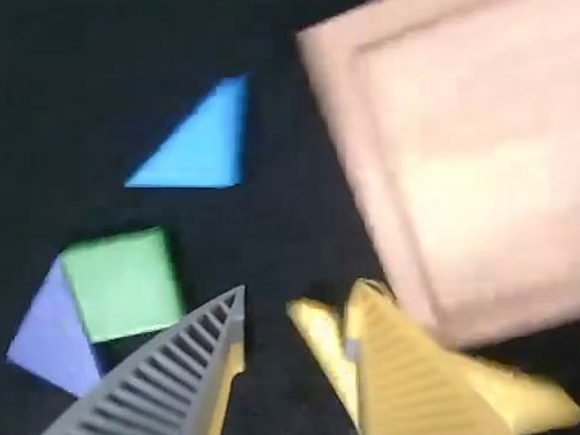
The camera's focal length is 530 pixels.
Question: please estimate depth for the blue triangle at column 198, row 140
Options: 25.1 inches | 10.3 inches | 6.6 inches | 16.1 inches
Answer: 6.6 inches

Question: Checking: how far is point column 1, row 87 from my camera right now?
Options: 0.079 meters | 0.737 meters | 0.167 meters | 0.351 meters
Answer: 0.167 meters

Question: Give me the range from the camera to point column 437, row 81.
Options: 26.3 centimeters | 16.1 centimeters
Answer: 16.1 centimeters

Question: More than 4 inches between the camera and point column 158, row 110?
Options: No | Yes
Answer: Yes

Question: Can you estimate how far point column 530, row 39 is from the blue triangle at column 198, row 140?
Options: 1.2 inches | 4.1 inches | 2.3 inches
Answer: 4.1 inches

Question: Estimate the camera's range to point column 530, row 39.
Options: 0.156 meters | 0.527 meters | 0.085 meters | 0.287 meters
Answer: 0.156 meters

